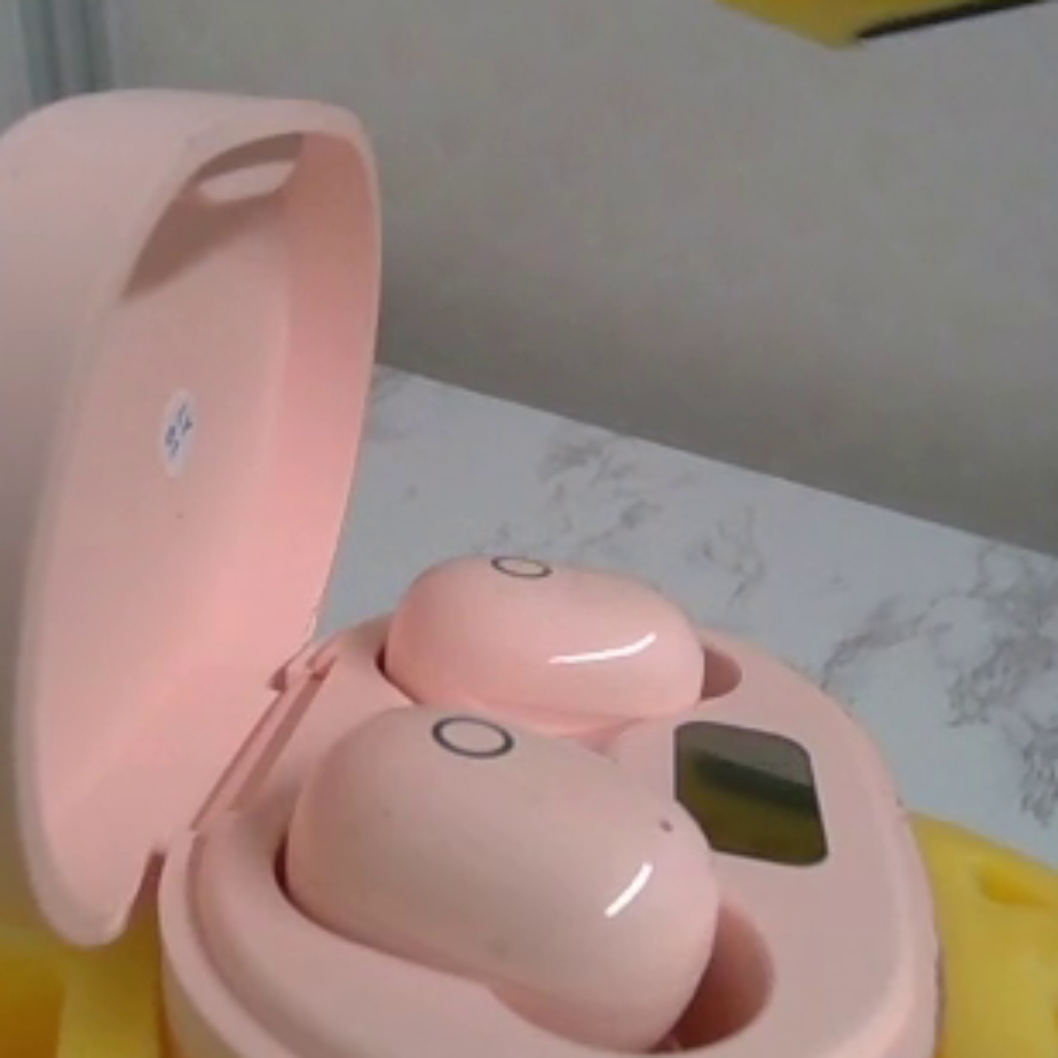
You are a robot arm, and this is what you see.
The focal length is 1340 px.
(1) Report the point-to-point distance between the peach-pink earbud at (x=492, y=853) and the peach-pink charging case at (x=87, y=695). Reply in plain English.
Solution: Around 2.4cm, point to point.
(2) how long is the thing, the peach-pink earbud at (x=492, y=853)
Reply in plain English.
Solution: It measures roughly 2.0cm.
